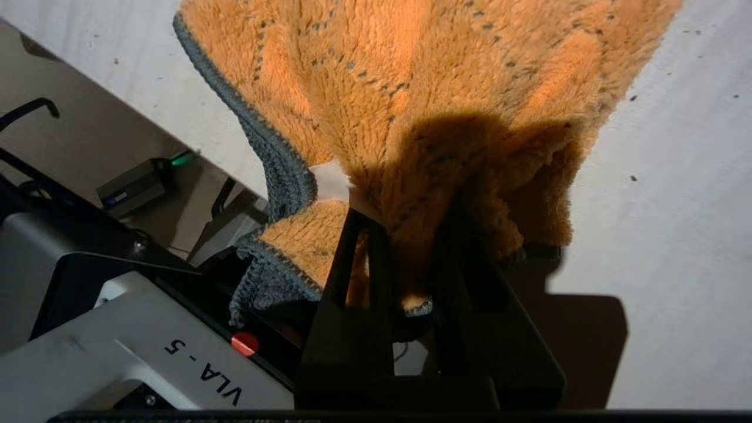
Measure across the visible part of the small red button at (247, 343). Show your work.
Physical size ~ 2.3 cm
Edge pixels: (234, 333), (258, 352)
Size in pixels = sqrt((258 - 234)**2 + (352 - 333)**2) = 31 px
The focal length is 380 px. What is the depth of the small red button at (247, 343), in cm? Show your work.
Distance from the camera = focal length * physical size / size in pixels = 380 * 2.3 / 31 = 28.2 cm
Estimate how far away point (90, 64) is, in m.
0.150
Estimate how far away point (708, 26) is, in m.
0.113
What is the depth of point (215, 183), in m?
0.996
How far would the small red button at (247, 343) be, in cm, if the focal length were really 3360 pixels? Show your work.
Distance from the camera = focal length * physical size / size in pixels = 3360 * 2.3 / 31 = 249.3 cm
